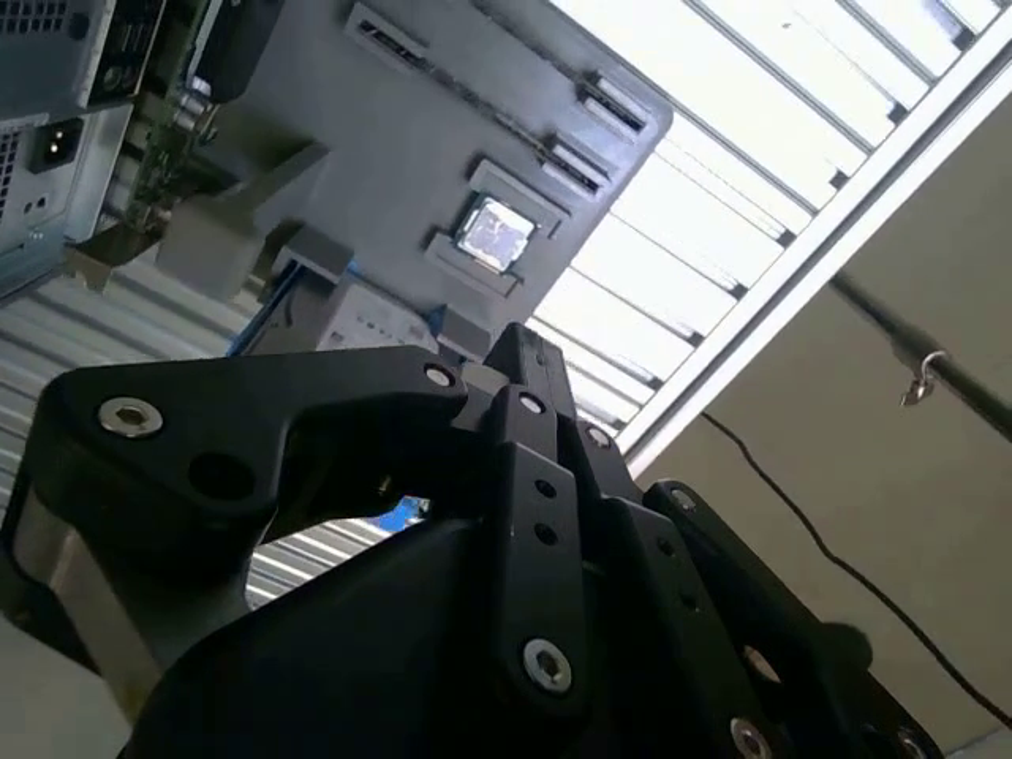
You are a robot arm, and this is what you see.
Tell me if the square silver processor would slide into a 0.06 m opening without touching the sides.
Yes
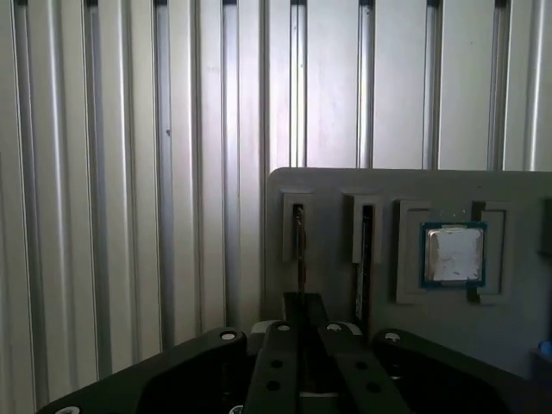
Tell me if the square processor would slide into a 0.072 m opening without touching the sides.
Yes
